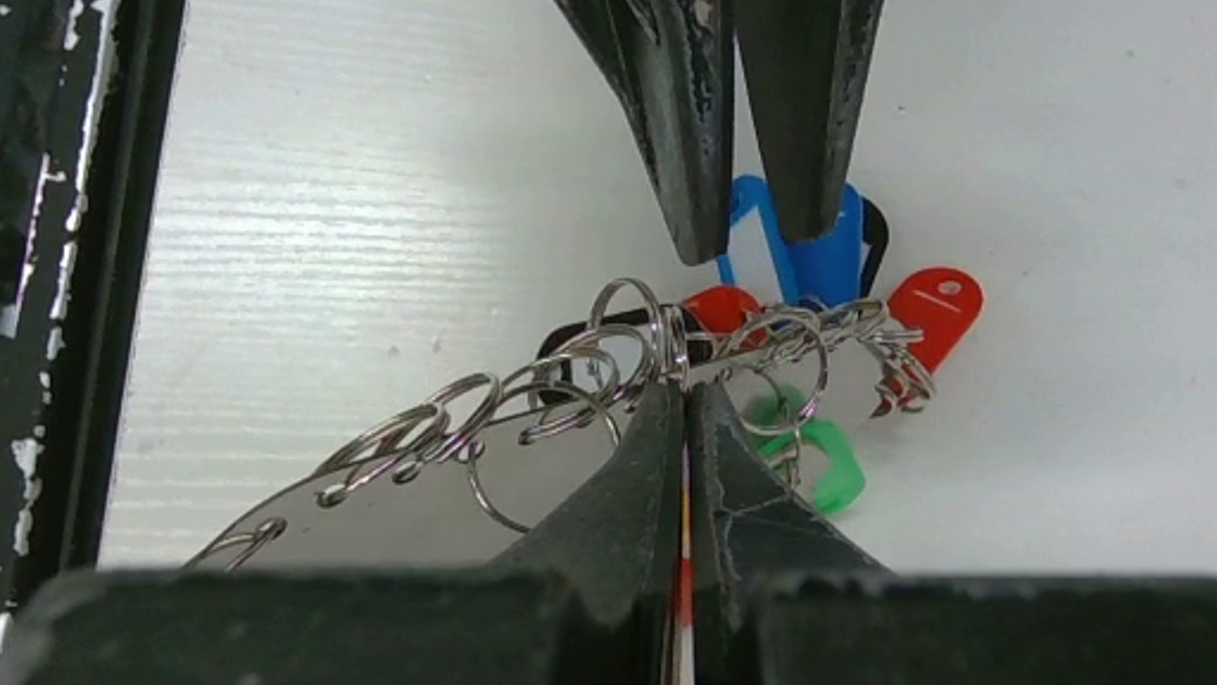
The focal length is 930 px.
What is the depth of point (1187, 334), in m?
0.266
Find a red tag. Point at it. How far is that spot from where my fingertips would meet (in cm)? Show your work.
Where the fingertips would meet: pixel (689, 401), depth ≈ 14.9 cm
Red tag: pixel (942, 303), depth ≈ 24.9 cm
Forward = object depth − fingertip depth = 24.9 − 14.9 = 10.0 cm
Right of the fingertips ≈ 6.7 cm
Down from the fingertips ≈ -1.5 cm
Total distance = √(forward² + right² + down²) = √(10.0² + 6.7² + (-1.5)²) = 12.1 cm
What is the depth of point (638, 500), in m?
0.095
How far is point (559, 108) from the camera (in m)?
0.244
